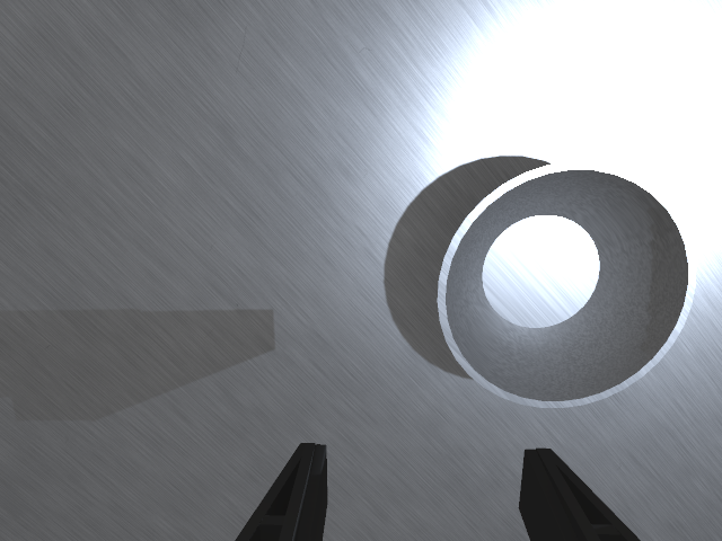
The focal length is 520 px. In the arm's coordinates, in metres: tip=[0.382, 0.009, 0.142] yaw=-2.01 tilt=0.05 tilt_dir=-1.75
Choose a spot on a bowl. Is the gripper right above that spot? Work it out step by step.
Bowl: pixel (566, 284)
Where the gripper would land: (389, 303)
Error right in the image ≈ 0.074 m
Error up in the image ≈ 0.010 m
Image right, in the arm's axes = (cos(yaw), sin(yaw)) = (cos(-2.01), sin(-2.01)) = (-0.425, -0.905)
Image up, in the arm's axes = (-sin(yaw), cos(yaw)) = (0.905, -0.425)
Move = error right × image right + error up × image up = 0.074 × (-0.425, -0.905) + 0.010 × (0.905, -0.425) = (-0.022, -0.071) m
Goal = tip + move = (0.382, 0.009) + (-0.022, -0.071) = (0.360, -0.062) m
Distance to move = √((-0.022)² + (-0.071)²) = 0.074 m
Lined up (within 0.02 m)? 0.074 ≥ 0.02, so no
